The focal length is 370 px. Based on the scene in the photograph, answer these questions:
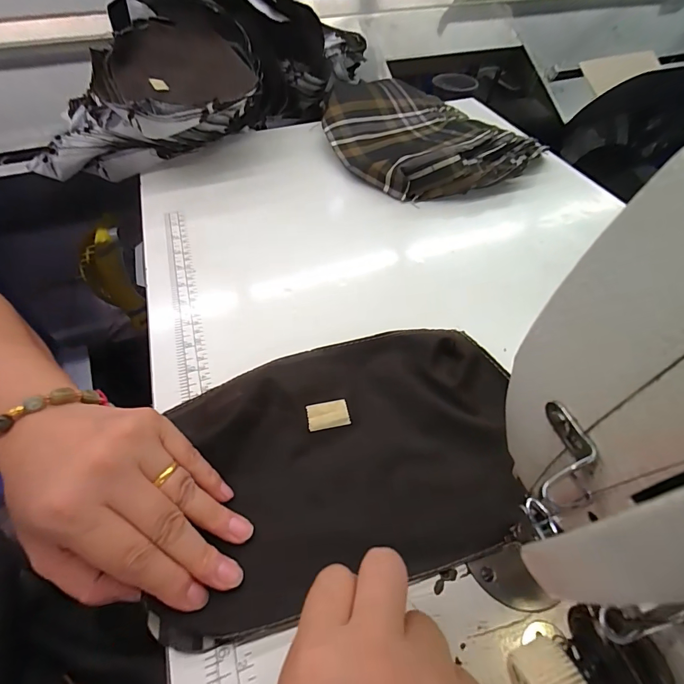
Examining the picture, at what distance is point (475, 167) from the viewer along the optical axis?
0.42 m

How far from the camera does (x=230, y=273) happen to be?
42.0 cm

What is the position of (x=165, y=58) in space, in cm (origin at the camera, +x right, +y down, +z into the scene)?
(-24.1, -38.7, 50.5)

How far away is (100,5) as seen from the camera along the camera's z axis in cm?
67.0

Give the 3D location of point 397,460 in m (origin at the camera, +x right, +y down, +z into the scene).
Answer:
(0.038, 0.080, 0.249)

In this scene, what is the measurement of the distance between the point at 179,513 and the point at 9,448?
103mm

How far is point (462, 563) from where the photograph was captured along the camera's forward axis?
0.701ft

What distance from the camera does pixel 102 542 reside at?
6.85 inches

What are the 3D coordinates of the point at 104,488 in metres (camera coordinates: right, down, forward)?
(-0.114, 0.070, 0.177)

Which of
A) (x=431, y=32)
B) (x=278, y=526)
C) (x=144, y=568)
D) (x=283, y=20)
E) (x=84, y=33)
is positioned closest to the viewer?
(x=144, y=568)

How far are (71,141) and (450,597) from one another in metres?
0.58

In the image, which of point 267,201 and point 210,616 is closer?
point 210,616

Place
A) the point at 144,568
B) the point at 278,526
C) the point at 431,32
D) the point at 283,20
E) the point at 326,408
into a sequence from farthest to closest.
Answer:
the point at 431,32
the point at 283,20
the point at 326,408
the point at 278,526
the point at 144,568

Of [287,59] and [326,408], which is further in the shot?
[287,59]

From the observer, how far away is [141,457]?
20.0 cm

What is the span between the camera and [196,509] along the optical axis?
0.21 meters

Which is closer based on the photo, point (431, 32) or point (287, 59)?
point (287, 59)

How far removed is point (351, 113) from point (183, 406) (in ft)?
1.44

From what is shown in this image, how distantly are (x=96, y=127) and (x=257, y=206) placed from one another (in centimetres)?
21.9

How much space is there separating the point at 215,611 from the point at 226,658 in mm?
22

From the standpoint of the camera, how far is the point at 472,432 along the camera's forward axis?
256mm

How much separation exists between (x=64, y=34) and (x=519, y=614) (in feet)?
3.38

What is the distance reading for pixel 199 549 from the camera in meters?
0.20
